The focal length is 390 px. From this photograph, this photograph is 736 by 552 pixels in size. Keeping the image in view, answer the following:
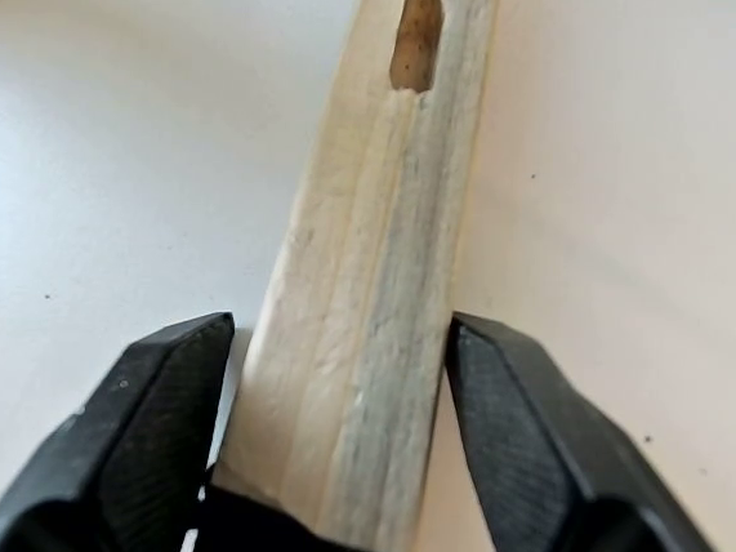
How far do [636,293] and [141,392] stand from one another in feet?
0.406

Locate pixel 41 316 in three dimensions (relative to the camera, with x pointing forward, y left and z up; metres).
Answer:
(0.098, 0.085, -0.011)

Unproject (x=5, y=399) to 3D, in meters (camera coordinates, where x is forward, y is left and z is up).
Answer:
(0.090, 0.089, -0.030)

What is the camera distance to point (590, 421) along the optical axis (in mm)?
58

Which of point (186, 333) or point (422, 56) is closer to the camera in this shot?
point (186, 333)

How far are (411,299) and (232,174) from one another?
0.067m

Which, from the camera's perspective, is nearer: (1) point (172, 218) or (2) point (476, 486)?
(2) point (476, 486)

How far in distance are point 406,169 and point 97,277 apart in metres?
0.086

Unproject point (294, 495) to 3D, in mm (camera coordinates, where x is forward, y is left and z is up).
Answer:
(69, 13, -40)

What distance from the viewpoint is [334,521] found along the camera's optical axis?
0.068m

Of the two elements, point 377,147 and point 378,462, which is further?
point 377,147

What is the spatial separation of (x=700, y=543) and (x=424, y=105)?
98 millimetres

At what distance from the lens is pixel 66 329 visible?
0.097 m

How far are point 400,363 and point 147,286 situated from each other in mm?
71

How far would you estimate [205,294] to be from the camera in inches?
4.08

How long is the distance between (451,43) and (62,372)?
13.0 cm

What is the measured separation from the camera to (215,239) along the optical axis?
0.108 meters

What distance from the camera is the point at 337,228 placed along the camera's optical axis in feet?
0.297

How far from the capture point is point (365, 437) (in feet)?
0.240

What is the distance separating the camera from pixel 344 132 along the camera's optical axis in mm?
100

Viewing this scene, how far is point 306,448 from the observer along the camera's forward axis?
0.237 ft
